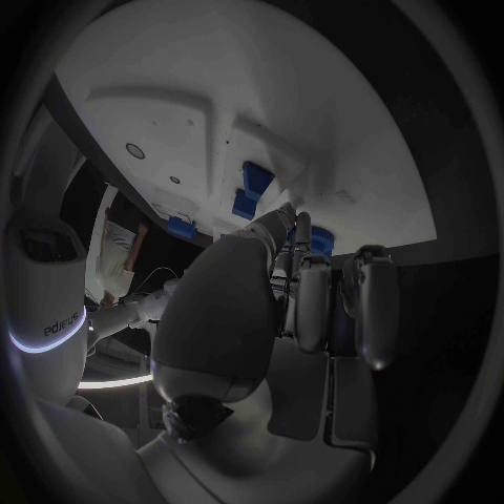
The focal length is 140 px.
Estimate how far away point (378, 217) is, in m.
0.106
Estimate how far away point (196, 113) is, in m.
0.065
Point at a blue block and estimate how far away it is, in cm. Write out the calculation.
Pixel: (256, 179)
Opposite edges: (243, 176), (266, 189)
Size in pixels = √((266 - 243)² + (189 - 176)²) = 26 px
Actual size ≈ 1.7 cm
Distance from the camera = focal length × actual size / size in pixels = 140 × 1.7 / 26 = 9.2 cm
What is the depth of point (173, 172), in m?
0.128
